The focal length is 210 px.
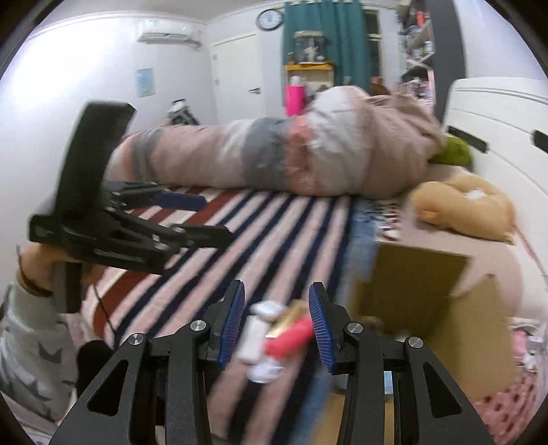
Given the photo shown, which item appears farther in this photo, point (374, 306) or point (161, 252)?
point (374, 306)

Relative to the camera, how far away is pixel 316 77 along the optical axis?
2234 millimetres

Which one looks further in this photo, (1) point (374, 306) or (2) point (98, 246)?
(1) point (374, 306)

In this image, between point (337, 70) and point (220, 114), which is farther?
point (220, 114)

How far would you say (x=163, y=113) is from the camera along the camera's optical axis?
2.250 metres

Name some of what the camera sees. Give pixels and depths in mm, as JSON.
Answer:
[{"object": "pink tube", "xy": [291, 338], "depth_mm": 275}]

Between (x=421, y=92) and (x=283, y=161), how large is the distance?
1.853 meters

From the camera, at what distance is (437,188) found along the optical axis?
1.258ft

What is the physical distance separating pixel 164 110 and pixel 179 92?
424 mm

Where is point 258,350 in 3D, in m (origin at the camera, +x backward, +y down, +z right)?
(-0.282, 0.176, -0.022)

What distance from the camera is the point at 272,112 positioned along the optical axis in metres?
2.891

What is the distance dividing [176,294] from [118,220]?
1.026ft

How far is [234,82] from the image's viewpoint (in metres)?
2.775

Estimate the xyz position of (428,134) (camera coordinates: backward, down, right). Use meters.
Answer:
(-0.476, -0.312, 0.492)

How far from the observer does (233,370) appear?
0.866ft

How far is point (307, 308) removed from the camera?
0.355m

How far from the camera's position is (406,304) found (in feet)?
0.787

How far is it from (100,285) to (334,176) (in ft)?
2.389
